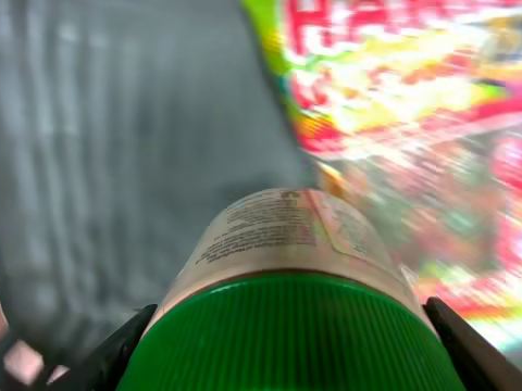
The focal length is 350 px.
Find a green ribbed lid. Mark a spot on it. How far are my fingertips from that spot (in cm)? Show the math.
Where the fingertips would meet: pixel (294, 320), depth ≈ 9.5 cm
Green ribbed lid: pixel (276, 331), depth ≈ 5.6 cm
Forward = object depth − fingertip depth = 5.6 − 9.5 = -3.9 cm
Right of the fingertips ≈ -0.2 cm
Down from the fingertips ≈ -1.2 cm
Total distance = √(forward² + right² + down²) = √((-3.9)² + (-0.2)² + (-1.2)²) = 4.1 cm
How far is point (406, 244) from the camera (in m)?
0.147
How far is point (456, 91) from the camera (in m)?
0.124
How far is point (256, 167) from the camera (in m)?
0.171
